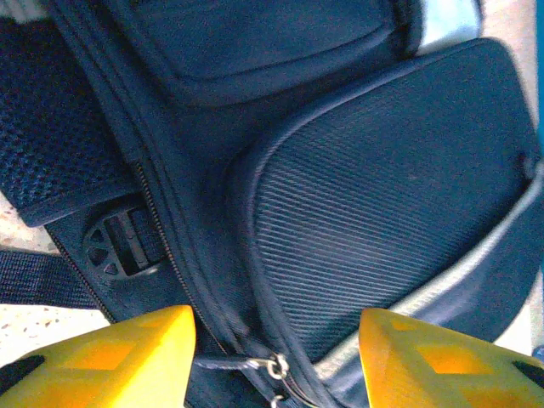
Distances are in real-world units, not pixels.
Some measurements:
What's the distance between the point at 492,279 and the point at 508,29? 44.2 centimeters.
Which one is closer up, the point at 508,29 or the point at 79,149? The point at 79,149.
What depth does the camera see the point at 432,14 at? 18.2 centimeters.
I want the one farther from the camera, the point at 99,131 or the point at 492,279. The point at 492,279.
